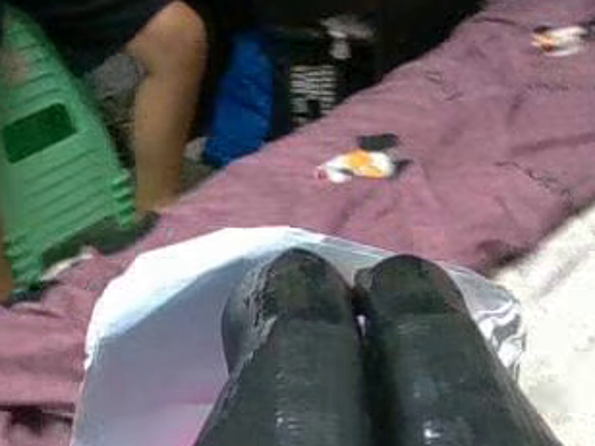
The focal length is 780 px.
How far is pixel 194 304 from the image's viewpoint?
10.6 cm

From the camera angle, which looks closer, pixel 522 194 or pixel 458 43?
pixel 522 194

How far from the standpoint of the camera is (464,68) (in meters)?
1.135

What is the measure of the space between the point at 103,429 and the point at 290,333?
4.6cm

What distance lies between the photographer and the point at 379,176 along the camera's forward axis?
3.046 feet

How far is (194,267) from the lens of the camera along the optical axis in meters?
0.108

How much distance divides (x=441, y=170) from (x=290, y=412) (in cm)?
85.6

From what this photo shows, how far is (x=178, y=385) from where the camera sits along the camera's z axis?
0.348 feet

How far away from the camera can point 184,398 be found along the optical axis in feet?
0.349

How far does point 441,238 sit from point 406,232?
0.040 metres

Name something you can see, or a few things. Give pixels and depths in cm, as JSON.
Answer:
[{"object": "shiny silver-and-pink wrapper", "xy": [157, 414], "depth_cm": 10.6}]

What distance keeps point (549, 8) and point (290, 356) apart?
1.309 meters

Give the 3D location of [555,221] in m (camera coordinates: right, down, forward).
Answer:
(0.268, -0.001, 0.819)

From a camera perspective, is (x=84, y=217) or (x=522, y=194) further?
(x=84, y=217)

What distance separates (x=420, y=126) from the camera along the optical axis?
1021 millimetres

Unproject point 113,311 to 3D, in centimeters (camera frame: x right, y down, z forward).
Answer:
(-2.5, 1.2, 10.7)

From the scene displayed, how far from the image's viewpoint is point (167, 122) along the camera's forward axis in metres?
1.427

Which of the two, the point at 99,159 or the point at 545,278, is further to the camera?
the point at 99,159
